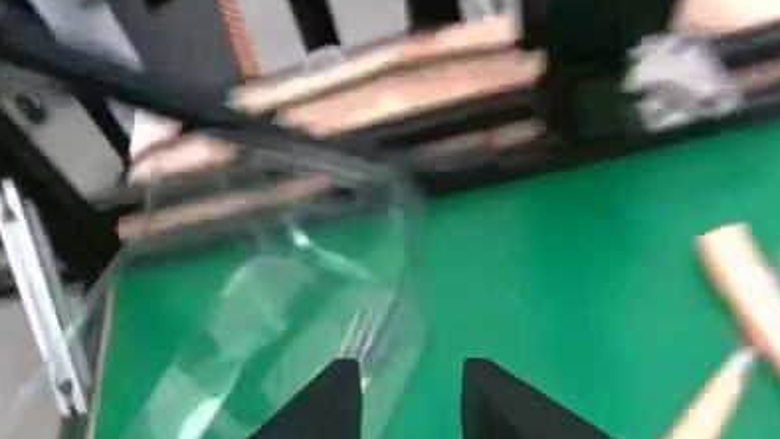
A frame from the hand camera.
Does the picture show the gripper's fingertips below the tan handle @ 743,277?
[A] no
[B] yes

B

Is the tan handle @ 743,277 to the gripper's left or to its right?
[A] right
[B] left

A

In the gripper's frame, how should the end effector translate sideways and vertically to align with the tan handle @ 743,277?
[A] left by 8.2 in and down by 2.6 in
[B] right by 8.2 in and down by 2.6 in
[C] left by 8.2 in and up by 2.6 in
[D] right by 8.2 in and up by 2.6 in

B

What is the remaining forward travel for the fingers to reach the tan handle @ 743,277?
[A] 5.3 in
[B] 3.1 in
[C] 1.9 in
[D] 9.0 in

D

